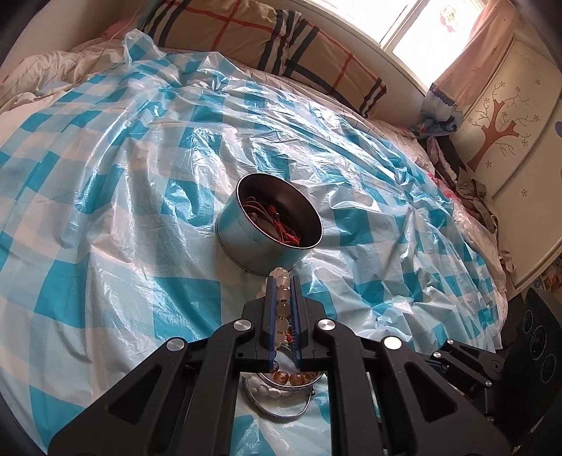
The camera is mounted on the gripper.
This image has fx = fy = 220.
range delta the plaid pillow seen at (x=281, y=46) minus the round metal tin seen at (x=260, y=253): 481 millimeters
the spot at pixel (x=402, y=310) depth (from camera): 228 millimeters
the spot at pixel (x=437, y=338) vs the crinkled blue-and-white checked plastic sheet seen at (x=105, y=210) nearer camera: The crinkled blue-and-white checked plastic sheet seen at (x=105, y=210)
